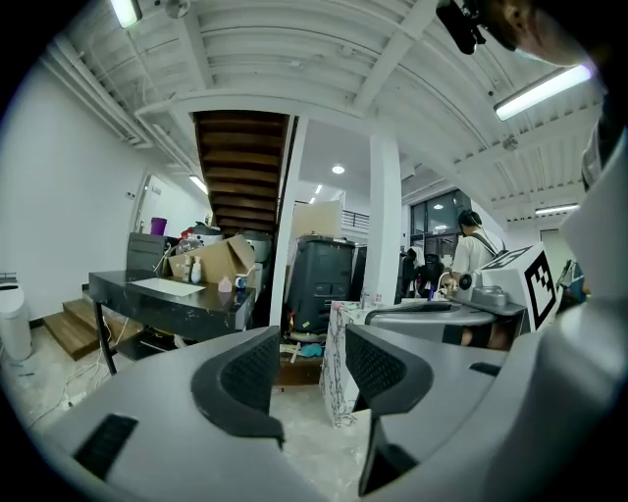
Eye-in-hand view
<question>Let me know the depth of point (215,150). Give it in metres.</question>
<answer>1.74 metres.</answer>
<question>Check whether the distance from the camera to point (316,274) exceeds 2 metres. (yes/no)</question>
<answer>No.</answer>
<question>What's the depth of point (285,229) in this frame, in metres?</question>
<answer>1.26 metres.</answer>
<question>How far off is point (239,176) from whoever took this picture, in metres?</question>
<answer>2.05 metres.</answer>
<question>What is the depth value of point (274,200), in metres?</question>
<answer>2.54 metres.</answer>
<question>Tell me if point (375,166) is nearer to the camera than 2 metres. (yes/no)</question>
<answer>Yes.</answer>
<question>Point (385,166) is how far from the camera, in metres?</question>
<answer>1.25 metres.</answer>
